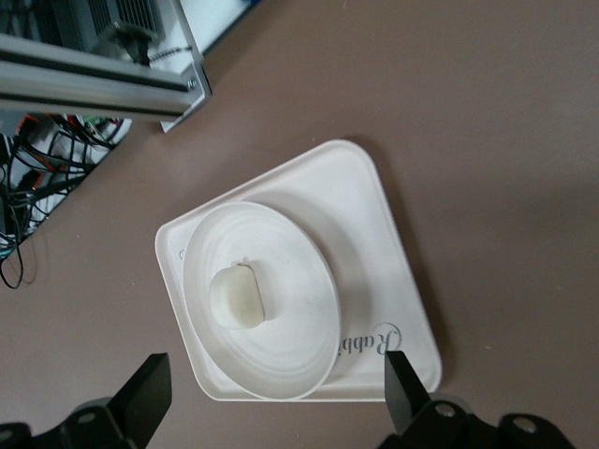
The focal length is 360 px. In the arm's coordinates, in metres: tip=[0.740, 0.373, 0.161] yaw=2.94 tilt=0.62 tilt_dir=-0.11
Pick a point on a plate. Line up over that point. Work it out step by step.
Plate: pixel (282, 359)
Going straight down, the gripper lands at: (398, 273)
Error right in the picture: about -0.119 m
Error up in the picture: about -0.113 m
Picture right, in the arm's axes = (cos(yaw), sin(yaw)) = (cos(2.94), sin(2.94)) = (-0.980, 0.200)
Picture up, in the arm's axes = (-sin(yaw), cos(yaw)) = (-0.200, -0.980)
Move = error right * picture right + error up * picture up = -0.119 * (-0.980, 0.200) + (-0.113) * (-0.200, -0.980) = (0.139, 0.087) m
Goal = tip + move = (0.740, 0.373) + (0.139, 0.087) = (0.879, 0.460) m
Length of the move = sqrt(0.139^2 + 0.087^2) = 0.164 m
Already lined up (within 0.02 m)? 0.164 >= 0.02, so no
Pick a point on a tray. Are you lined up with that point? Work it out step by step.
Tray: pixel (328, 189)
Going straight down, the gripper lands at: (398, 273)
Error right in the picture: about -0.063 m
Error up in the picture: about 0.065 m
Picture right, in the arm's axes = (cos(yaw), sin(yaw)) = (cos(2.94), sin(2.94)) = (-0.980, 0.200)
Picture up, in the arm's axes = (-sin(yaw), cos(yaw)) = (-0.200, -0.980)
Move = error right * picture right + error up * picture up = -0.063 * (-0.980, 0.200) + 0.065 * (-0.200, -0.980) = (0.049, -0.076) m
Goal = tip + move = (0.740, 0.373) + (0.049, -0.076) = (0.789, 0.297) m
Length of the move = sqrt(0.049^2 + (-0.076)^2) = 0.090 m
Lined up (within 0.02 m)? 0.090 >= 0.02, so no
